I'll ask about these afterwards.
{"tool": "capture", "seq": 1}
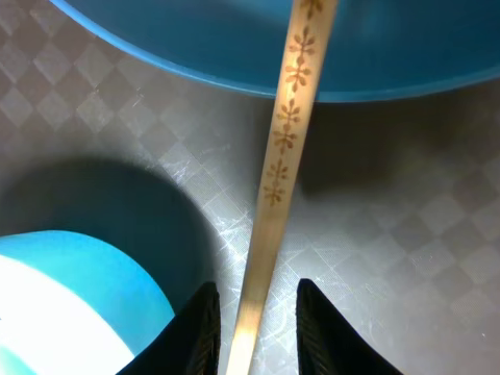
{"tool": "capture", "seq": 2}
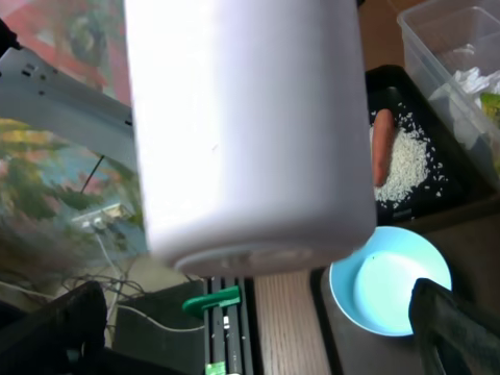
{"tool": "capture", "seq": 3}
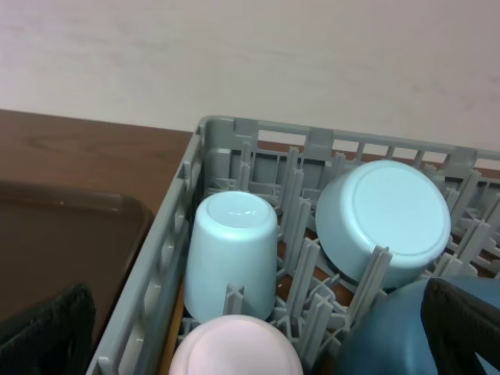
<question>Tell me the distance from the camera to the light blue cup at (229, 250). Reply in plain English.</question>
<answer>Around 218 mm.</answer>
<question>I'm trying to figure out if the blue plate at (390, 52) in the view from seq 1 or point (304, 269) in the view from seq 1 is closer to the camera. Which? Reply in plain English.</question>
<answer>The blue plate at (390, 52) in the view from seq 1 is closer.</answer>
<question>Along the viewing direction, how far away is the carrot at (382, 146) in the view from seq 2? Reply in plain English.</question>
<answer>Estimated at 485 mm.</answer>
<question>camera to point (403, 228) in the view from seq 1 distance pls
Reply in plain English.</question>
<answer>The depth is 123 mm.</answer>
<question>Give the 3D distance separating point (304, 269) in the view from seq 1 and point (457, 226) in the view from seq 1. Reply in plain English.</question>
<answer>About 57 mm.</answer>
